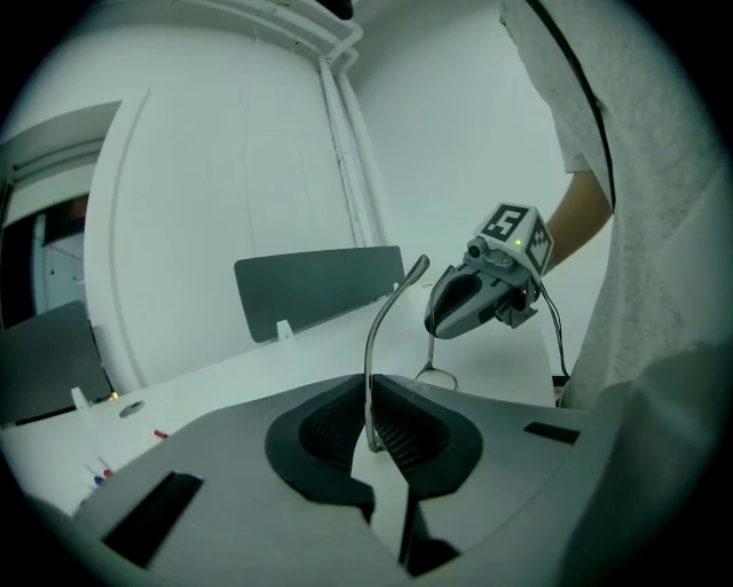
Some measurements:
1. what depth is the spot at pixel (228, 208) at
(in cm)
47.2
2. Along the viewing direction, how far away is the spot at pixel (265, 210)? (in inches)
22.5
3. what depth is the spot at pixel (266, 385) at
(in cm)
25.1
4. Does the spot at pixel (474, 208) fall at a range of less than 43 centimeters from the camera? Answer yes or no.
No.
